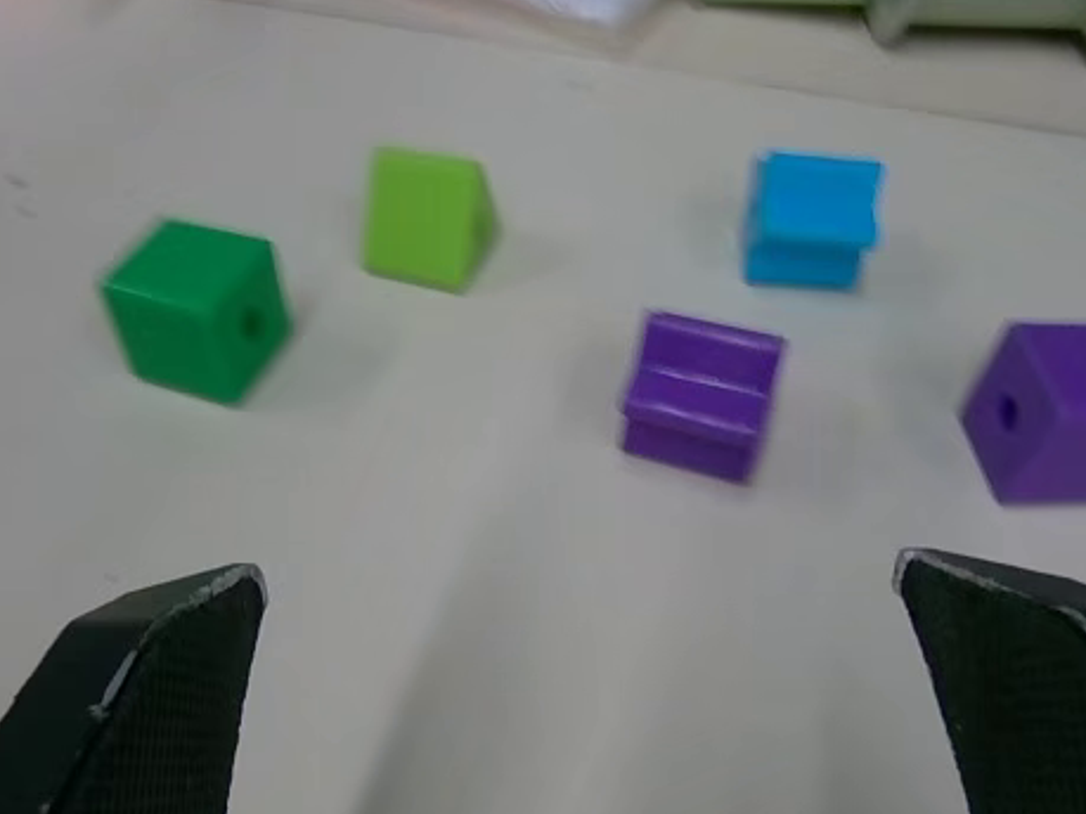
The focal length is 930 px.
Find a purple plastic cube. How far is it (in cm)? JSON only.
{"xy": [1077, 408], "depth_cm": 17.7}
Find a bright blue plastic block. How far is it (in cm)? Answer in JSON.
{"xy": [810, 223], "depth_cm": 23.2}
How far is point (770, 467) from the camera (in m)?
0.206
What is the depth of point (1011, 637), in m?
0.082
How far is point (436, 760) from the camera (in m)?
0.158
